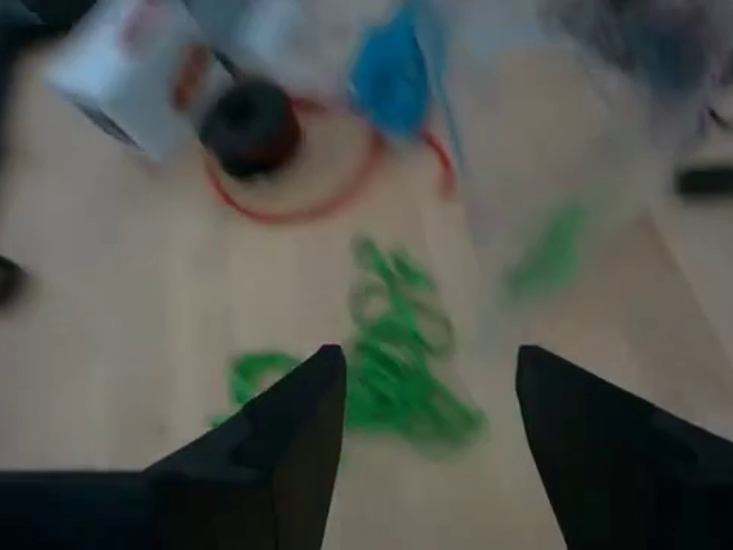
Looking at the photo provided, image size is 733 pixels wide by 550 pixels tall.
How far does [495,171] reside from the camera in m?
0.313

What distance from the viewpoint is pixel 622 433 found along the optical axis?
6.6 centimetres

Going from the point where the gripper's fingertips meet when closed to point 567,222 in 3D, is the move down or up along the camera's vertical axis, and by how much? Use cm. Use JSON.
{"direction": "up", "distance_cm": 5.1}

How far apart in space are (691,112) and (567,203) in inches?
3.89

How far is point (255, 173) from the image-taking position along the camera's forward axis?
0.358m

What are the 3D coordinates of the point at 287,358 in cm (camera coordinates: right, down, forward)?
(-4.6, 4.9, 29.6)

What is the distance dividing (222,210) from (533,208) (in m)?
0.213

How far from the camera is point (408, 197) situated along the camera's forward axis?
322 mm

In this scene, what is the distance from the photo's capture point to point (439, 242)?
0.303 metres

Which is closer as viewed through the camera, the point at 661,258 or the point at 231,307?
the point at 661,258

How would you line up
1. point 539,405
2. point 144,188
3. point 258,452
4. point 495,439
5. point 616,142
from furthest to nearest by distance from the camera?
point 144,188 > point 616,142 > point 495,439 > point 539,405 > point 258,452

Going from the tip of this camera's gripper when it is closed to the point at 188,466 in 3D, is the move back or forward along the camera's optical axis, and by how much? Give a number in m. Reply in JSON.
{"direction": "back", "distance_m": 0.051}

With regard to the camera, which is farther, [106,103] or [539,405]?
[106,103]

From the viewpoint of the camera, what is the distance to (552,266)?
277 mm

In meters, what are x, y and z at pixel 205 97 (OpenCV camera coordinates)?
(-0.126, -0.140, 0.395)

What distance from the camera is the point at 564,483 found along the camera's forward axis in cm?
8.3

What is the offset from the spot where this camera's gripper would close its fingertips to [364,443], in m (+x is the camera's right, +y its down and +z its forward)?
(-0.017, 0.070, 0.156)

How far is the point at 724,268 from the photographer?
25.2 cm

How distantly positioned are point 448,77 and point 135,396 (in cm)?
30.2

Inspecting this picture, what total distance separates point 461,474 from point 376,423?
0.169ft

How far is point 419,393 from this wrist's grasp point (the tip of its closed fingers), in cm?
16.5

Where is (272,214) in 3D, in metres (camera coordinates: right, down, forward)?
(-0.064, -0.041, 0.345)

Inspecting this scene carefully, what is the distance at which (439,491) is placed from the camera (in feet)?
0.803

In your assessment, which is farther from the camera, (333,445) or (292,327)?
(292,327)

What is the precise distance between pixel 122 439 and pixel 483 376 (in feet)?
0.715

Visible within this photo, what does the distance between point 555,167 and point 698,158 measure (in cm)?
8.2

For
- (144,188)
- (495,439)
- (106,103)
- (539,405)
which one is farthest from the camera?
(144,188)
